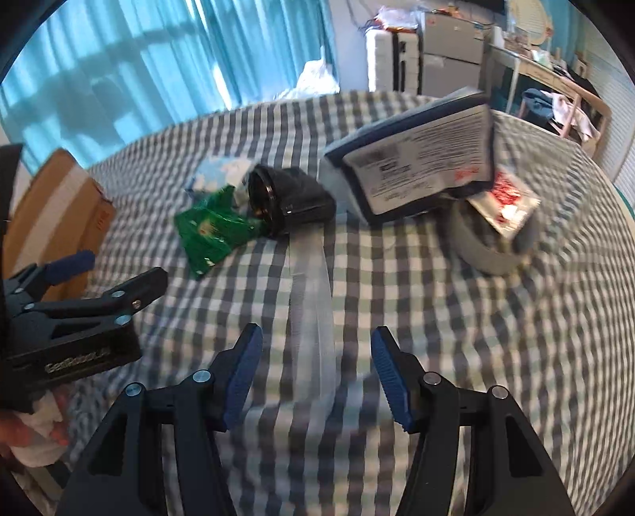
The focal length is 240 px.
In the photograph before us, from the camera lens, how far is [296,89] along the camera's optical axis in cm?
115.9

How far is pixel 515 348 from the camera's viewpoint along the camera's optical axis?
0.413ft

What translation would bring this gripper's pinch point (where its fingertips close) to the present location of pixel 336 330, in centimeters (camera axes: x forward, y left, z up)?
(2.3, -1.1, -0.5)

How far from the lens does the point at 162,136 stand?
0.294 meters

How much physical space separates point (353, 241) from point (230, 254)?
0.101m

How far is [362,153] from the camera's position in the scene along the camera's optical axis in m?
0.138

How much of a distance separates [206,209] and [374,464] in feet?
0.715

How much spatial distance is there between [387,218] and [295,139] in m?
0.158

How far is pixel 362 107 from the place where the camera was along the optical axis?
23.5 cm

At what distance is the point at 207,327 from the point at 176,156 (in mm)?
267

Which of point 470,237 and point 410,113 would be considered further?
point 470,237

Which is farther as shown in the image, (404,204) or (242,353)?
(404,204)

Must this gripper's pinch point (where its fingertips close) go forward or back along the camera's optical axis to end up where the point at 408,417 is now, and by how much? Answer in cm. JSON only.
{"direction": "back", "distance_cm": 6.8}

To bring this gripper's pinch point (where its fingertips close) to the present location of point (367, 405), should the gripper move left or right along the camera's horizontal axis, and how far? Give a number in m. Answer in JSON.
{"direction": "right", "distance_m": 0.027}

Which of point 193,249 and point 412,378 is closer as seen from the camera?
point 412,378

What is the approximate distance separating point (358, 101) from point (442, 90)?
140.6cm

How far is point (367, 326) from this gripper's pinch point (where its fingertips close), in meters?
0.038

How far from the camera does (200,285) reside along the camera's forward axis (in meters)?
0.187

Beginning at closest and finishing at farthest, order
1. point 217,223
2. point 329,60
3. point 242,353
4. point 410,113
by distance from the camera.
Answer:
point 242,353 → point 410,113 → point 217,223 → point 329,60

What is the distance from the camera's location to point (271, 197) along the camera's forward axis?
0.161 meters

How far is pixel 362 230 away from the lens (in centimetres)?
18.4

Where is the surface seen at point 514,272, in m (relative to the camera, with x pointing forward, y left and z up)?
(0.150, -0.159, -0.005)

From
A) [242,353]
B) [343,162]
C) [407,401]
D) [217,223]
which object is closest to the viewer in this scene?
[407,401]

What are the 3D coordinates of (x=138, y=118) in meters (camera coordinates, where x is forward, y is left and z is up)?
(0.796, 0.879, 0.723)

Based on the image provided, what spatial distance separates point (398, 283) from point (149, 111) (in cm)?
139.8

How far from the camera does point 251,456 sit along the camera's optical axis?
117mm

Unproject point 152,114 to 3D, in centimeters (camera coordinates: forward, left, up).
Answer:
(87.1, 85.8, 78.4)
